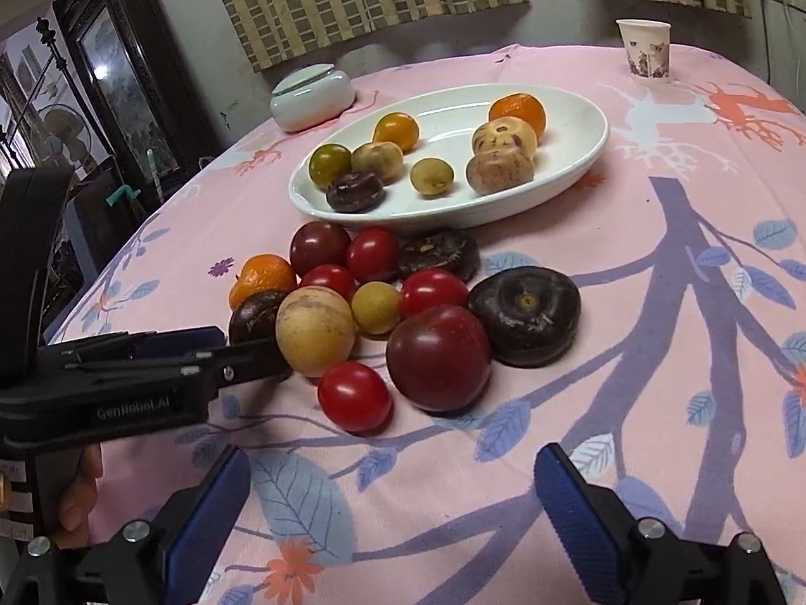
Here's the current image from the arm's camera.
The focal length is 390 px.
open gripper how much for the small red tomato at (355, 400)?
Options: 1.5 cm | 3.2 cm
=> 3.2 cm
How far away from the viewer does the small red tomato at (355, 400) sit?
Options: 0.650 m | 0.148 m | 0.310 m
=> 0.148 m
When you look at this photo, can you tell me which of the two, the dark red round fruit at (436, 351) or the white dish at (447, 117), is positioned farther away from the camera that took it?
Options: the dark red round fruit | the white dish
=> the white dish
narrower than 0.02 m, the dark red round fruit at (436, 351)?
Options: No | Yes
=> No
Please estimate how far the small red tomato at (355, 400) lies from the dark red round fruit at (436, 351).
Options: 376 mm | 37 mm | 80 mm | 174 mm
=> 37 mm
